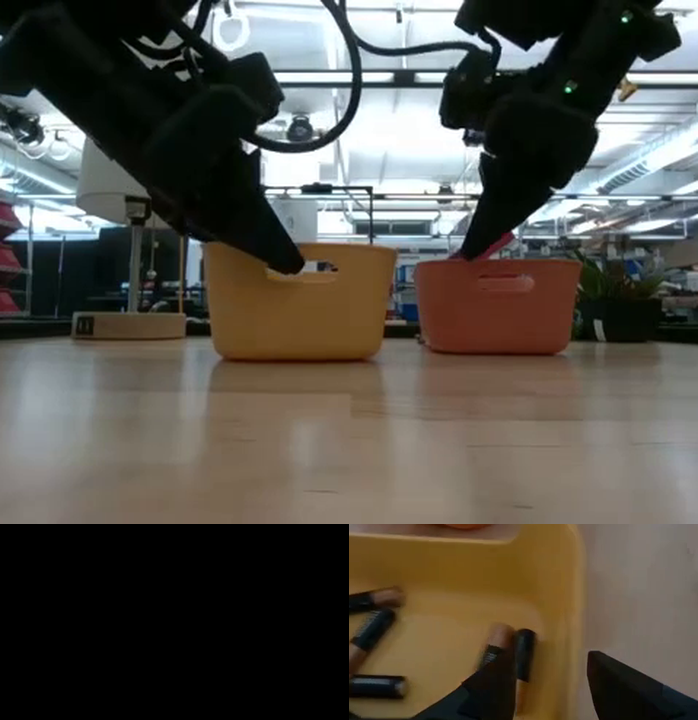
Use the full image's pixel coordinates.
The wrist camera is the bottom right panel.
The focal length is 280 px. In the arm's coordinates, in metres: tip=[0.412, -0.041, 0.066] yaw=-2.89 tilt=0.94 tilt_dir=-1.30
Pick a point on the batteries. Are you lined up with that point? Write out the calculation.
Batteries: at (364, 632)
Going straight down, the gripper lands at: (546, 700)
Gap right in the image ≈ -0.115 m
Gap up in the image ≈ 0.042 m
Image right, in the arm's axes = (cos(yaw), sin(yaw)) = (cos(-2.89), sin(-2.89)) = (-0.969, -0.249)
Image up, in the arm's axes = (-sin(yaw), cos(yaw)) = (0.249, -0.969)
Move = gap right × image right + gap up × image up = -0.115 × (-0.969, -0.249) + 0.042 × (0.249, -0.969) = (0.122, -0.012) m
New position = tip + move = (0.412, -0.041) + (0.122, -0.012) = (0.534, -0.053) m
Distance to move = √(0.122² + (-0.012)²) = 0.123 m
Lined up (within 0.02 m)? 0.123 ≥ 0.02, so no
